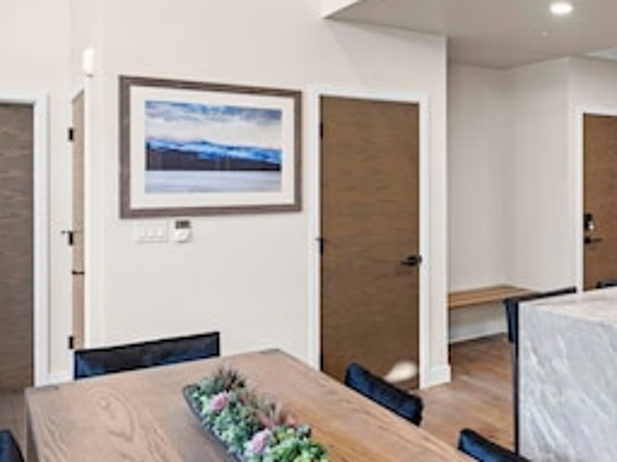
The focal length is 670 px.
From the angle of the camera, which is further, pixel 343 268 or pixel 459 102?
pixel 459 102

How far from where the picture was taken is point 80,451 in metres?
1.87

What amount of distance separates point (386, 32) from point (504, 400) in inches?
103

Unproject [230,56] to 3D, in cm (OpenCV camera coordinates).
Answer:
(-41, -102, 410)

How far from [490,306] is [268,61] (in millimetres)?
3247

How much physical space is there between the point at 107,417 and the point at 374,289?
2664 millimetres

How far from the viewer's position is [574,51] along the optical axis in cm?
527

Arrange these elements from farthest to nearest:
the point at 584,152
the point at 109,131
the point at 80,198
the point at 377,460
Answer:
the point at 584,152, the point at 80,198, the point at 109,131, the point at 377,460

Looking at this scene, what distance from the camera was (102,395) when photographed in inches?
91.5

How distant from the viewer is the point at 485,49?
526 centimetres

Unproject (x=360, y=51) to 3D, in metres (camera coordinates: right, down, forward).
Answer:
(0.37, -1.19, 4.47)

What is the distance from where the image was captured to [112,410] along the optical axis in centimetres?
218

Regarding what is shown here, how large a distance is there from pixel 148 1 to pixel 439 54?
6.46 feet

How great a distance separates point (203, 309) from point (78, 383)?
1.65 metres

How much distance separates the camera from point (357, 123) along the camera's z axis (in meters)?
4.46

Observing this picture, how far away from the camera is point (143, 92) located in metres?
3.90

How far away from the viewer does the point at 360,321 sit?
4539 millimetres

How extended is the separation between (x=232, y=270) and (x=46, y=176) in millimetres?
1742

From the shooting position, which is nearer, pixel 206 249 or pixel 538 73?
pixel 206 249

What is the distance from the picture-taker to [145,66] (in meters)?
3.92

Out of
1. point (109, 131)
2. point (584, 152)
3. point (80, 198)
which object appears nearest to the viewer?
point (109, 131)

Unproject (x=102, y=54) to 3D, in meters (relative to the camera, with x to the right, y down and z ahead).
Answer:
(-1.01, -0.93, 3.85)
